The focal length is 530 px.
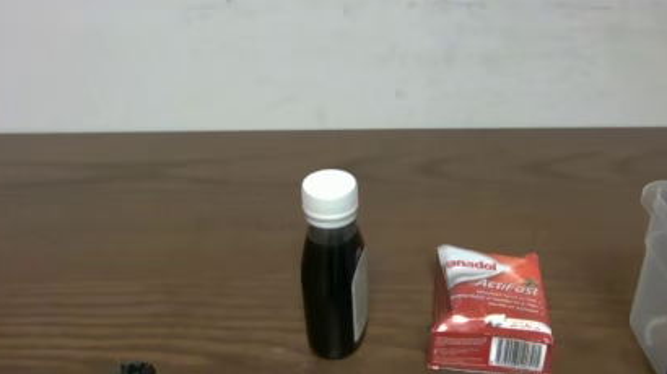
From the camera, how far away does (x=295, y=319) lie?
0.36m

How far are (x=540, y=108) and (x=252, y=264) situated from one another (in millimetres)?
379

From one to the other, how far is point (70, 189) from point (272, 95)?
0.731ft

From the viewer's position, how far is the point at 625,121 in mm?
587

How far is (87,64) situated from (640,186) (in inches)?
23.20

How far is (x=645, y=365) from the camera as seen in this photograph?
0.968 ft

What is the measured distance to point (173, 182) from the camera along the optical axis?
1.759 feet

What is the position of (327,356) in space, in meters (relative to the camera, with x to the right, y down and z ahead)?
(-0.003, 0.103, 0.320)

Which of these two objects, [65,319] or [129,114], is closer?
[65,319]

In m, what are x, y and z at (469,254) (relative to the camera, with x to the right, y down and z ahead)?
(0.090, 0.045, 0.342)

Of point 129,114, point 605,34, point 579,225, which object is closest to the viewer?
point 579,225

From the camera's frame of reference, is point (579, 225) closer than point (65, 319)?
No

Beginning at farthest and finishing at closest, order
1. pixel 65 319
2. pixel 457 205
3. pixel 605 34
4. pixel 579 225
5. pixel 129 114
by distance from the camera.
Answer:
pixel 129 114
pixel 605 34
pixel 457 205
pixel 579 225
pixel 65 319

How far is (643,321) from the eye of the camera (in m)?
0.30

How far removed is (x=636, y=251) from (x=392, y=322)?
0.685 ft

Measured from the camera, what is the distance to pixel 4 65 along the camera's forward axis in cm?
61.9

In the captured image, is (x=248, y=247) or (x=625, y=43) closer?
(x=248, y=247)

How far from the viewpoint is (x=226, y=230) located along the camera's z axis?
45.6cm

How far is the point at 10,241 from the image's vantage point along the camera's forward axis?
46.3cm

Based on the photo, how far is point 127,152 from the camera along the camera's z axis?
60.7 centimetres

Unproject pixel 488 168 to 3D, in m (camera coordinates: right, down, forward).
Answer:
(0.158, -0.019, 0.524)

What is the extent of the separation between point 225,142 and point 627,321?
0.45 meters

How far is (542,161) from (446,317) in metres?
0.30
